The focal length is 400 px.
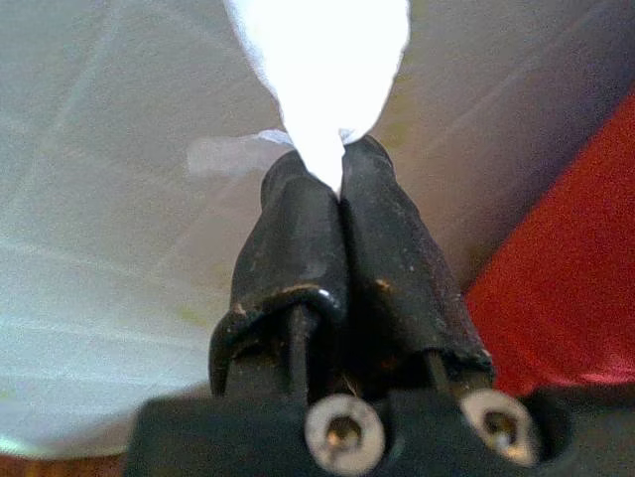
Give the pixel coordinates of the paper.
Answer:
(322, 70)

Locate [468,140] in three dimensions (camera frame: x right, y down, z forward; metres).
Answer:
(0.096, -0.058, 0.252)

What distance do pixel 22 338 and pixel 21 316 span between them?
37mm

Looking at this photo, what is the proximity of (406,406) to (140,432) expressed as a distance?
0.04 metres

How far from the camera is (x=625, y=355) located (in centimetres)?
23.4

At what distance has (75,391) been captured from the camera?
42.9cm

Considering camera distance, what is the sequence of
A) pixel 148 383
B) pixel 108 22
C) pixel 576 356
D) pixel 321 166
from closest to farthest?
1. pixel 321 166
2. pixel 108 22
3. pixel 576 356
4. pixel 148 383

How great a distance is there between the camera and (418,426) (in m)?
0.06

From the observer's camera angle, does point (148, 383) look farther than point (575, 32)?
Yes

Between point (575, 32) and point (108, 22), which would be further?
point (575, 32)

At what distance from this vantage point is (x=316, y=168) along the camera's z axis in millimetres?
72

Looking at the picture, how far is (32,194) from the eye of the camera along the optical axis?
223 millimetres

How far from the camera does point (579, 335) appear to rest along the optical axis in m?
0.26

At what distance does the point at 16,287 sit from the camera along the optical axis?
0.28 meters

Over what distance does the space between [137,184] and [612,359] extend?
303 mm

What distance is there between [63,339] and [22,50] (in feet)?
0.86

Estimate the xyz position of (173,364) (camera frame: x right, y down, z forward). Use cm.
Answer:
(-15.0, 13.7, 41.7)

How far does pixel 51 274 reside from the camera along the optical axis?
0.28 m
